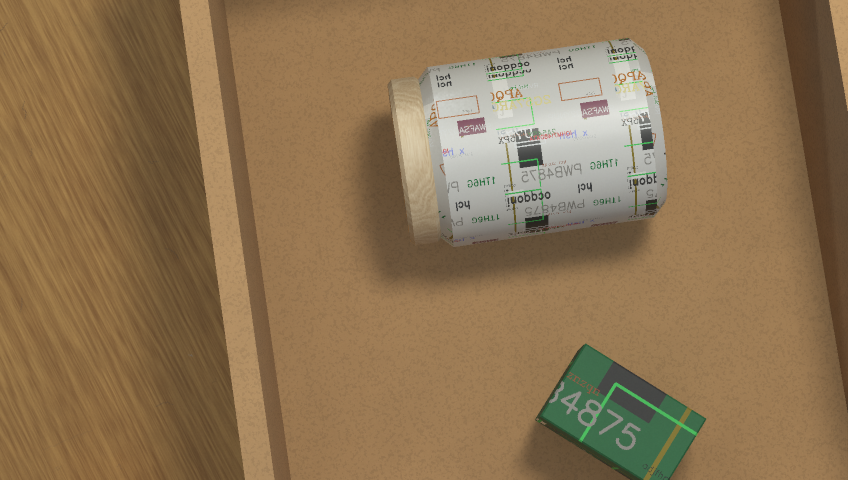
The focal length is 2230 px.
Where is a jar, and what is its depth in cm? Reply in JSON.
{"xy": [529, 143], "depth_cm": 101.9}
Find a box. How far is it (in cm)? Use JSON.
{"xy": [619, 417], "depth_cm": 103.6}
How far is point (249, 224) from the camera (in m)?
1.05
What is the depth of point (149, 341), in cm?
110.0
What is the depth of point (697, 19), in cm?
111.2
